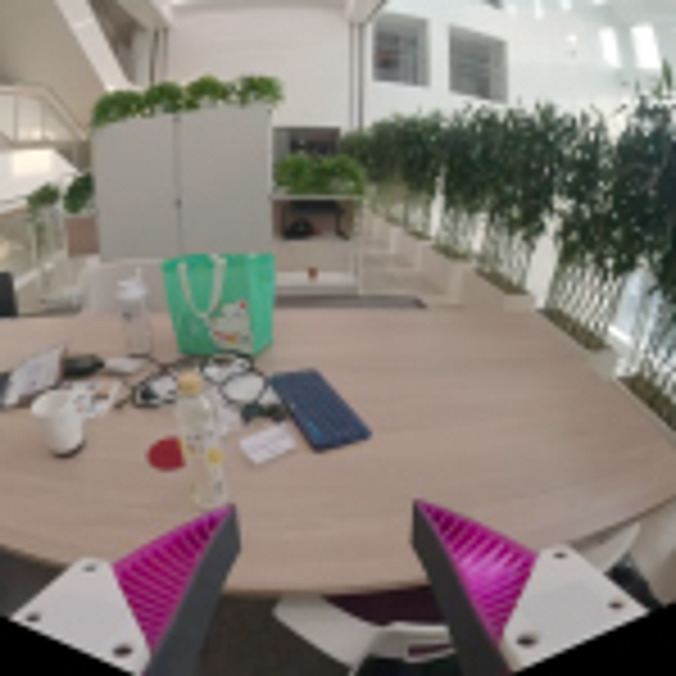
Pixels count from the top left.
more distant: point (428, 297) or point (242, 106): Point (428, 297).
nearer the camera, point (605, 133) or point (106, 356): Point (106, 356).
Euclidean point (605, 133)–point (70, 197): 437cm.
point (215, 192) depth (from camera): 307cm.
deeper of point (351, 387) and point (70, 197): Point (70, 197).
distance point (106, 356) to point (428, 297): 317cm.
